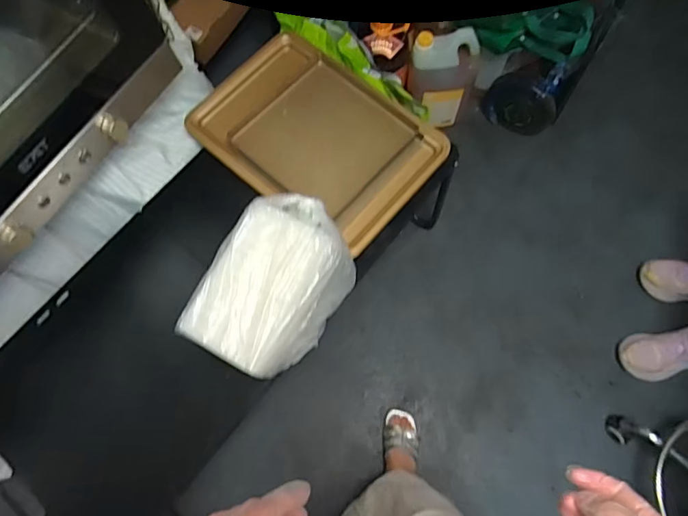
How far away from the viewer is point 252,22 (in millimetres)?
1441

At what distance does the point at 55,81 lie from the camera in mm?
764

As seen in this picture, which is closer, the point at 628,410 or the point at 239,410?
the point at 239,410

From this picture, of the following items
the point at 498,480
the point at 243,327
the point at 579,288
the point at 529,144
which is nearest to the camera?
the point at 243,327

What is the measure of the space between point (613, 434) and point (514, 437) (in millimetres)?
250

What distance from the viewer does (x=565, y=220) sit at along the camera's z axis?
1543mm

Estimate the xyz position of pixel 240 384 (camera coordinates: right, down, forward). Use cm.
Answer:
(-20.4, 24.9, 96.4)

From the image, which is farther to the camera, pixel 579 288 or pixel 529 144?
pixel 529 144

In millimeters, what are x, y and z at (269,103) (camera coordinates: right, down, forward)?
(-162, -336, 1067)

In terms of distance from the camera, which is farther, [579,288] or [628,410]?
[579,288]

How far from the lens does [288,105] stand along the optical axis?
1.06m

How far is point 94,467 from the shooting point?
882 mm

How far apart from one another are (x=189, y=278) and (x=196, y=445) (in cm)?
32.3

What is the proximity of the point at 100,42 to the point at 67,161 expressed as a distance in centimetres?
20.3

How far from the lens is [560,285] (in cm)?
146.1

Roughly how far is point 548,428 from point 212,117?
113.0cm

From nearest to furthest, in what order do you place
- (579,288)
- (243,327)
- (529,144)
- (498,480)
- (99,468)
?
(243,327)
(99,468)
(498,480)
(579,288)
(529,144)

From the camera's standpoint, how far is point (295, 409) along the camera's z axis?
4.233 ft

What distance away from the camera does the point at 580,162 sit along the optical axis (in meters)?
1.58

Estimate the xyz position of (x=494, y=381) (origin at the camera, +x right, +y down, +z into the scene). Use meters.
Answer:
(0.408, 0.336, 1.331)

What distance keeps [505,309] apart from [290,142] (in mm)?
809

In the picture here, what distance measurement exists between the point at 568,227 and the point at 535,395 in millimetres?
545

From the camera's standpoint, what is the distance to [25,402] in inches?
36.15
